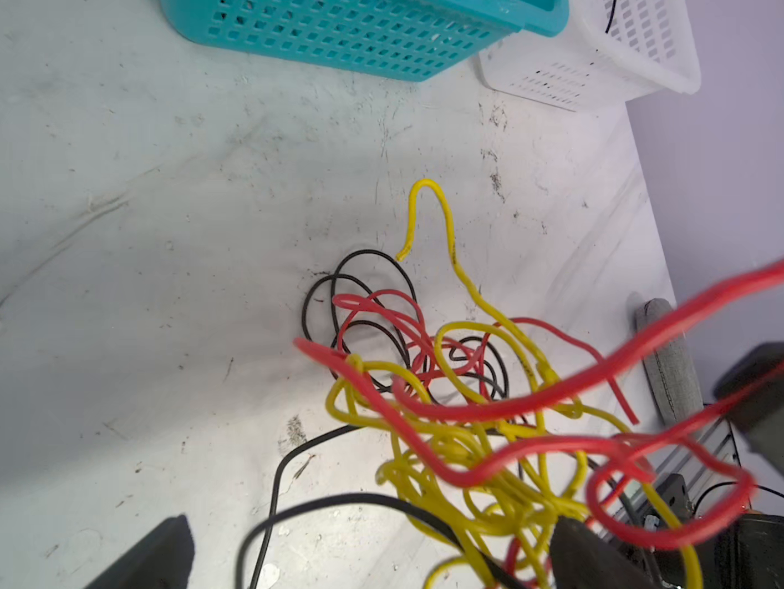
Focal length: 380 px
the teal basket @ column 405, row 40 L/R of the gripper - Right
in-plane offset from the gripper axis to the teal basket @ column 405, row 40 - Right 2.3 cm and up 13.4 cm
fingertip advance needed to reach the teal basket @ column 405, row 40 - 22.8 cm
